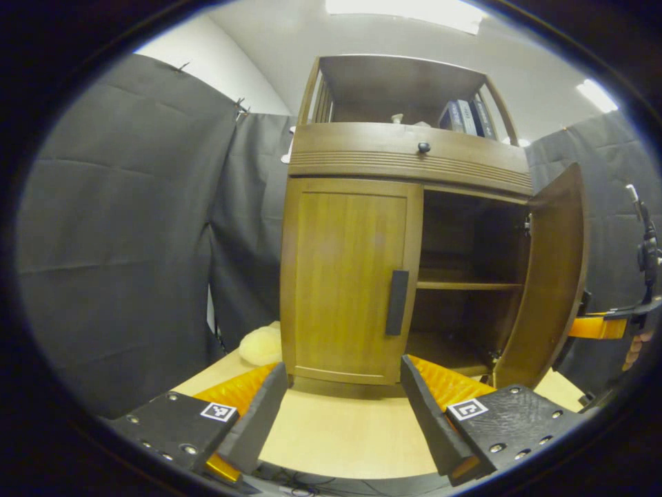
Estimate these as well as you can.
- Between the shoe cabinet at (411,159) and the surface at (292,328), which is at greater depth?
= surface at (292,328)
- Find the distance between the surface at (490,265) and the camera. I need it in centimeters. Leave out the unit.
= 57.5
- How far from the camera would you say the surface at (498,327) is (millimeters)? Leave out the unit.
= 455
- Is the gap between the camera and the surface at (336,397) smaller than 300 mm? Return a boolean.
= false
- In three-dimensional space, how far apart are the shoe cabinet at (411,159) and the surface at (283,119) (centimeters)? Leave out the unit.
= 105.4
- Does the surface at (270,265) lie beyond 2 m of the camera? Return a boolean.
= false
